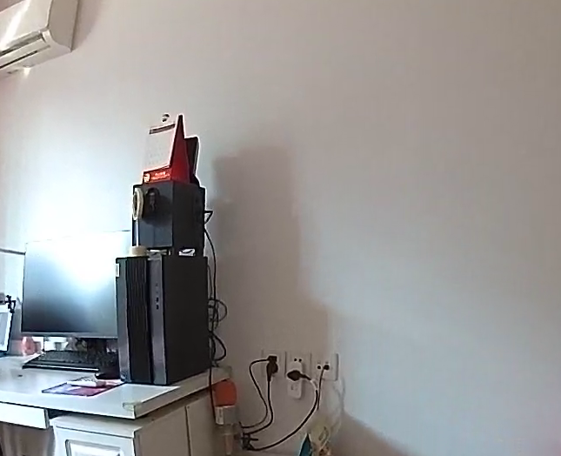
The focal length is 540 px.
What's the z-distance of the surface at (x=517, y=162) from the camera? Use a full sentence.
The camera depth at the surface at (x=517, y=162) is 1.50 meters.
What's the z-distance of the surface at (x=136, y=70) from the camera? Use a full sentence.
The distance between the camera and the surface at (x=136, y=70) comes out to 2.02 meters.
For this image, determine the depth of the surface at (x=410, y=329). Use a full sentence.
The surface at (x=410, y=329) appears at a camera distance of 1.55 meters.
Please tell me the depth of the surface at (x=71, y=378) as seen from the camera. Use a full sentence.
The distance from the camera to the surface at (x=71, y=378) is 1.58 meters.
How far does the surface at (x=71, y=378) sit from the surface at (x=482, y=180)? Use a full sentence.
The distance separating the surface at (x=482, y=180) and the surface at (x=71, y=378) is roughly 1.41 meters.
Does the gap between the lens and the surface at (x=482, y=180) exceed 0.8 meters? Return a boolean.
true
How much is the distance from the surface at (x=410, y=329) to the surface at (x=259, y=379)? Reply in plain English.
Straight-line distance, the surface at (x=410, y=329) to the surface at (x=259, y=379): 0.51 meters.
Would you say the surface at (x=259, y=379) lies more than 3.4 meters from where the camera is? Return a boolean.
false
